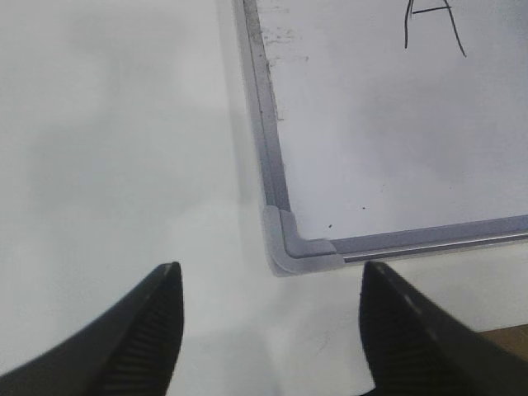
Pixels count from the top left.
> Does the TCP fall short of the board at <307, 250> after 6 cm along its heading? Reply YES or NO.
YES
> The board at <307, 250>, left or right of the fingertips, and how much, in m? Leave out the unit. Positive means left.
-0.026
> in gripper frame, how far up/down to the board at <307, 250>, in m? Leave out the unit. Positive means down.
0.066
